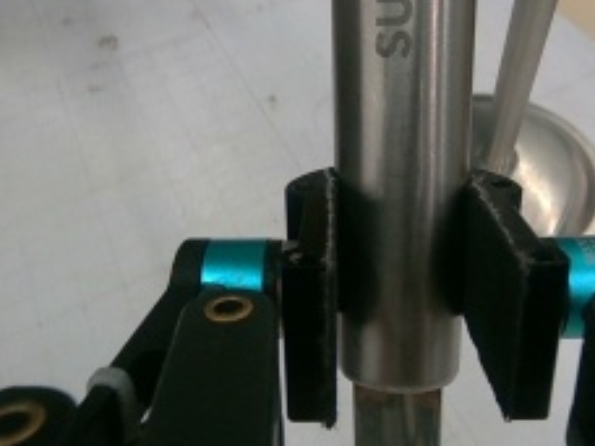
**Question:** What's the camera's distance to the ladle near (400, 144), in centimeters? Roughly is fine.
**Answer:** It's 9 centimeters away.

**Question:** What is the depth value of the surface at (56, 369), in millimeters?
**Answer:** Looks like 311 millimeters.

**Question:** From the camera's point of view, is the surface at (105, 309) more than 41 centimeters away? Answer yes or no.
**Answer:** no

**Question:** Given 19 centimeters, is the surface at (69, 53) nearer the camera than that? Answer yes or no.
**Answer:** no

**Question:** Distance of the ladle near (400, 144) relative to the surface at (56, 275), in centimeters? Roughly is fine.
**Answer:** That's roughly 30 centimeters.

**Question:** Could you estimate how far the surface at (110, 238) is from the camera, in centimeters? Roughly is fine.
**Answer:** Roughly 35 centimeters.

